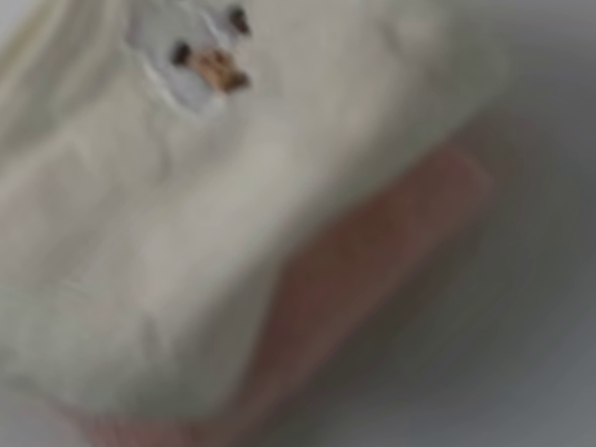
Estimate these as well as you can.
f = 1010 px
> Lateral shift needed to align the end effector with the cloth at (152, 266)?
About 38 millimeters left, I think.
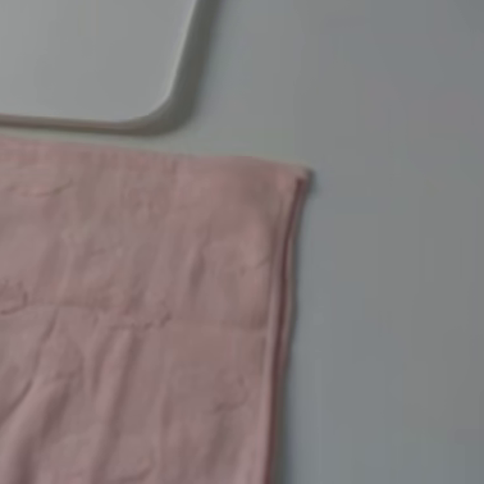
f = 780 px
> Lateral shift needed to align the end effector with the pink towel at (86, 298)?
About 61 millimeters left, I think.
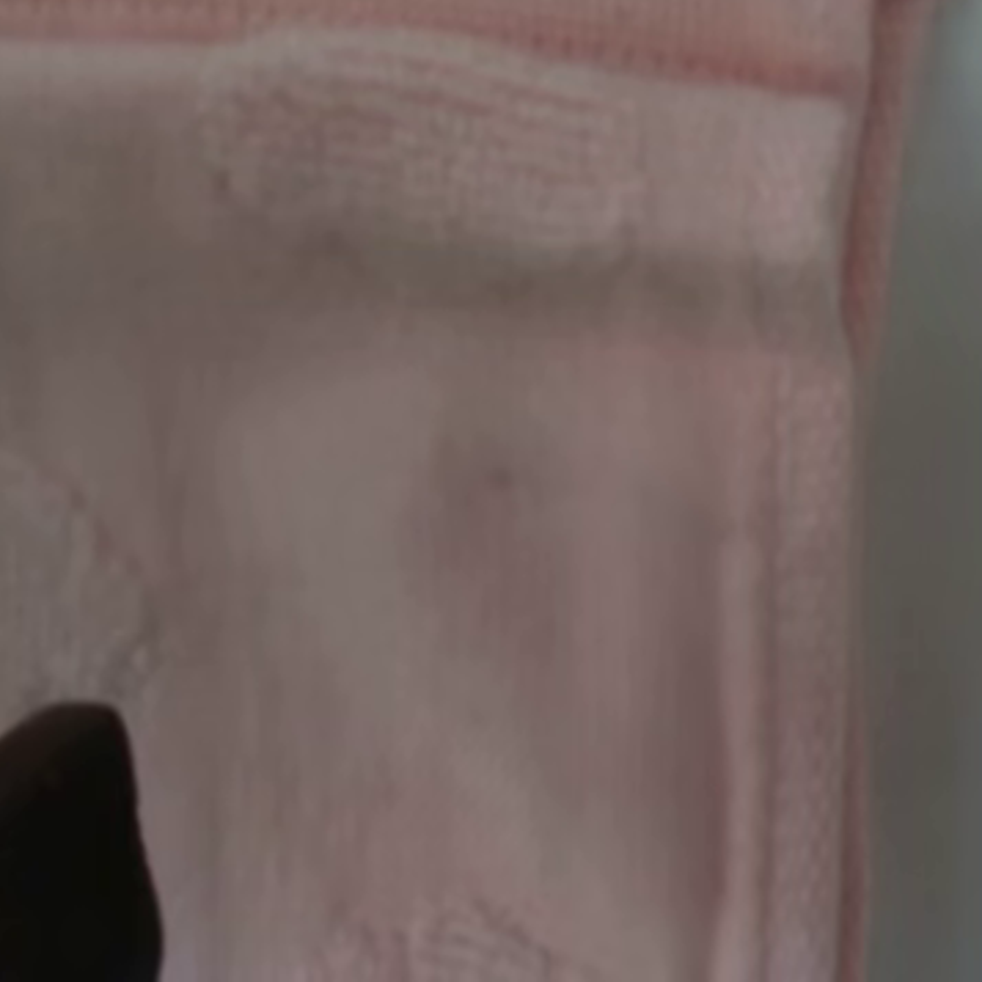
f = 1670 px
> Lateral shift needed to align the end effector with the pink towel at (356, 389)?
About 42 millimeters left, I think.
